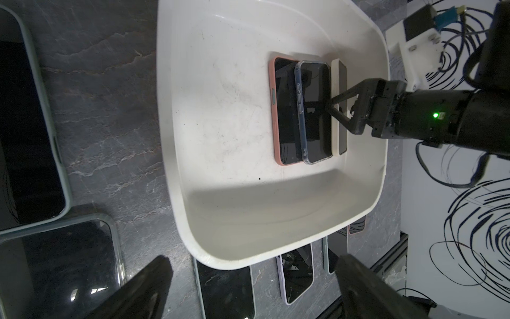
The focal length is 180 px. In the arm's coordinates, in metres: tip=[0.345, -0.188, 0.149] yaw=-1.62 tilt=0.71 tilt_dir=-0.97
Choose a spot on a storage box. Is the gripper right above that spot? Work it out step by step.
Storage box: pixel (220, 116)
Spot straight below the gripper: (187, 201)
Offset right in the image ≈ 0.042 m
Offset up in the image ≈ 0.096 m
Image right, in the arm's axes = (cos(yaw), sin(yaw)) = (cos(-1.62), sin(-1.62)) = (-0.049, -0.999)
Image up, in the arm's axes = (-sin(yaw), cos(yaw)) = (0.999, -0.049)
Move = offset right · image right + offset up · image up = 0.042 · (-0.049, -0.999) + 0.096 · (0.999, -0.049) = (0.094, -0.047) m
New position = tip + move = (0.345, -0.188) + (0.094, -0.047) = (0.439, -0.235) m
Length of the move = √(0.094² + (-0.047)²) = 0.105 m
Lined up (within 0.02 m)? 0.105 ≥ 0.02, so no
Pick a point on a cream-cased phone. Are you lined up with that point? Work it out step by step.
Cream-cased phone: pixel (335, 80)
Spot straight below the gripper: (187, 201)
Offset right in the image ≈ 0.228 m
Offset up in the image ≈ 0.161 m
Image right, in the arm's axes = (cos(yaw), sin(yaw)) = (cos(-1.62), sin(-1.62)) = (-0.049, -0.999)
Image up, in the arm's axes = (-sin(yaw), cos(yaw)) = (0.999, -0.049)
Move = offset right · image right + offset up · image up = 0.228 · (-0.049, -0.999) + 0.161 · (0.999, -0.049) = (0.150, -0.236) m
New position = tip + move = (0.345, -0.188) + (0.150, -0.236) = (0.495, -0.424) m
Length of the move = √(0.150² + (-0.236)²) = 0.280 m
Lined up (within 0.02 m)? 0.280 ≥ 0.02, so no
